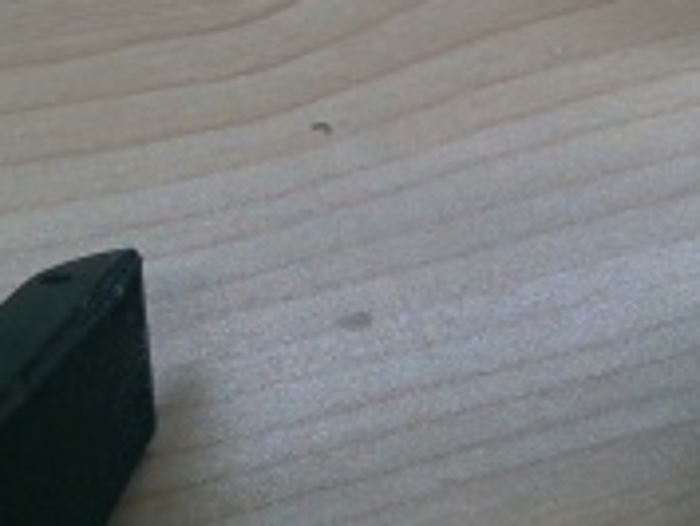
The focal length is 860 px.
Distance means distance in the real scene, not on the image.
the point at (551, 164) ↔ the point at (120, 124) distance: 2.4 inches
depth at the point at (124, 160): 4.8 inches
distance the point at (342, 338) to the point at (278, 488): 0.8 inches
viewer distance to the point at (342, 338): 4.3 inches
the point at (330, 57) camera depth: 5.1 inches
